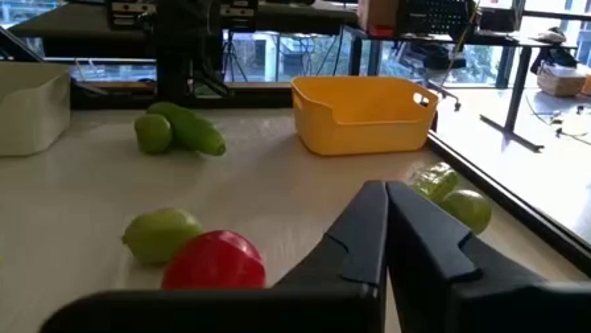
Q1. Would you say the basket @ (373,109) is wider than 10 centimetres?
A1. yes

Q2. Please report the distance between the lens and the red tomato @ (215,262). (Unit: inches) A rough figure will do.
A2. 11 inches.

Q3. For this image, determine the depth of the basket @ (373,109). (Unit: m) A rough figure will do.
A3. Its depth is about 0.71 metres.

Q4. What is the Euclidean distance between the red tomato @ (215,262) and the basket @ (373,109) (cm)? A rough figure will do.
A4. Roughly 46 centimetres.

